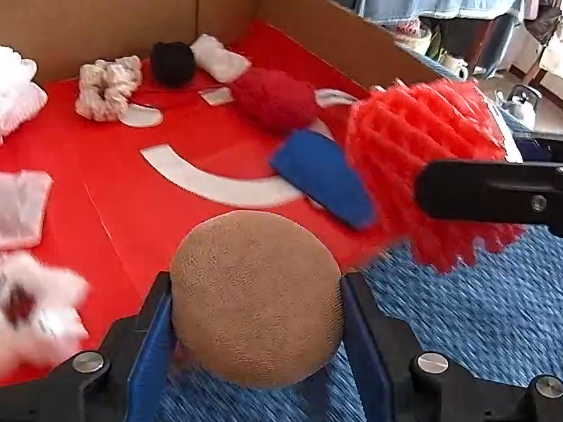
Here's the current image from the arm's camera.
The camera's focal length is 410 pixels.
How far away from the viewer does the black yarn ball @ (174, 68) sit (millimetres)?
308mm
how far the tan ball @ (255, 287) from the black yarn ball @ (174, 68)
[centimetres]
24.0cm
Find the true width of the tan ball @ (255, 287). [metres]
0.045m
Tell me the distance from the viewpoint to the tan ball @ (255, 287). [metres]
0.108m
